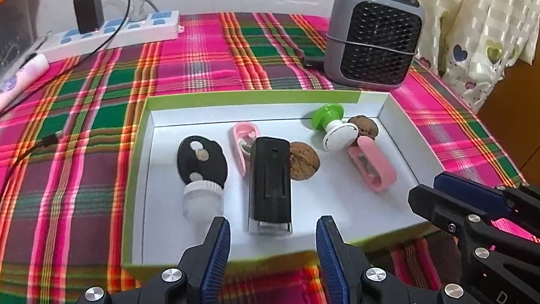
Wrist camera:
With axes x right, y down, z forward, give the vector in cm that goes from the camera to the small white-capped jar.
(-4.3, 2.9, 16.0)
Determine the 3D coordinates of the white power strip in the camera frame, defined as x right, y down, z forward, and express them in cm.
(-20.0, -18.4, 33.4)
